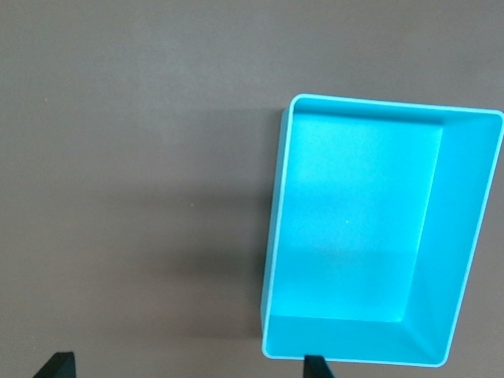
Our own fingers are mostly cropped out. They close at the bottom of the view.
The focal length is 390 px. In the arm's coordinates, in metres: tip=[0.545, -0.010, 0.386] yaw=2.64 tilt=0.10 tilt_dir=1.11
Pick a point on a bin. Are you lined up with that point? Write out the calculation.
Bin: pixel (353, 224)
Spot straight below the gripper: (206, 208)
Error right in the image ≈ 0.207 m
Error up in the image ≈ -0.026 m
Image right, in the arm's axes = (cos(yaw), sin(yaw)) = (cos(2.64), sin(2.64)) = (-0.877, 0.481)
Image up, in the arm's axes = (-sin(yaw), cos(yaw)) = (-0.481, -0.877)
Move = error right × image right + error up × image up = 0.207 × (-0.877, 0.481) + (-0.026) × (-0.481, -0.877) = (-0.169, 0.122) m
Goal = tip + move = (0.545, -0.010) + (-0.169, 0.122) = (0.376, 0.112) m
Distance to move = √((-0.169)² + 0.122²) = 0.208 m
Lined up (within 0.02 m)? 0.208 ≥ 0.02, so no
